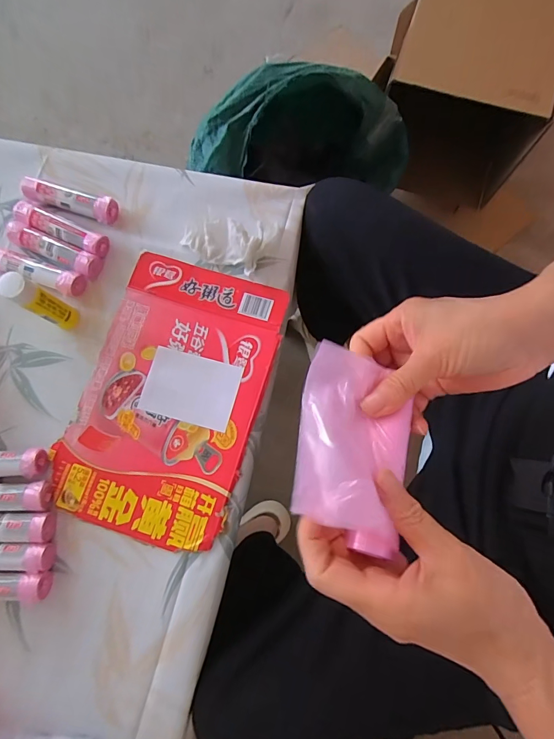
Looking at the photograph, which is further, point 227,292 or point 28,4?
point 28,4

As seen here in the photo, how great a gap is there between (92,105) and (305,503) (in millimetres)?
1192

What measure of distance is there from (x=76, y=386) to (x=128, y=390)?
6.4 cm

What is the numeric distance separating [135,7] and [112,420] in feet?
4.694

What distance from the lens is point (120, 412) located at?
0.457 meters

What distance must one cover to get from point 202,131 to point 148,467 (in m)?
0.495

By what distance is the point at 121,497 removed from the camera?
438mm

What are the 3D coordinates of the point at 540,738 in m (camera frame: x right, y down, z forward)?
(0.121, 0.170, 0.182)

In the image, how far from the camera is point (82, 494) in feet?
1.437

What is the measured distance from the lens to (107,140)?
1000 millimetres

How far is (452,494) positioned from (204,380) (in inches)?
11.54

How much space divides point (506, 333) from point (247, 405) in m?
0.288

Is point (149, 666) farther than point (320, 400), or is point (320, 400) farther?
point (149, 666)

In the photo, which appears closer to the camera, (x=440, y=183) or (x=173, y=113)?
(x=440, y=183)

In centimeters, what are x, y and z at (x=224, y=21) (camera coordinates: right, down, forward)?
(-17.3, -115.9, 131.8)

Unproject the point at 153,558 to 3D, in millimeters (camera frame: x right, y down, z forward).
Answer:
(-132, 202, 423)

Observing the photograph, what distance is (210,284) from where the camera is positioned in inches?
19.12

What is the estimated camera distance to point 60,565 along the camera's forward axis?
0.427 metres

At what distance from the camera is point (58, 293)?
47.5cm

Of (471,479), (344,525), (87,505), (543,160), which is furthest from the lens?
(543,160)

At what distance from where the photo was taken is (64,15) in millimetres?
1163

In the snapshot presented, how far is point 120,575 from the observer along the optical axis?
422 millimetres

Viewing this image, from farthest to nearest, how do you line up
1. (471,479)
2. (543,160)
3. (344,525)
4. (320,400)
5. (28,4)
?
1. (28,4)
2. (543,160)
3. (471,479)
4. (320,400)
5. (344,525)
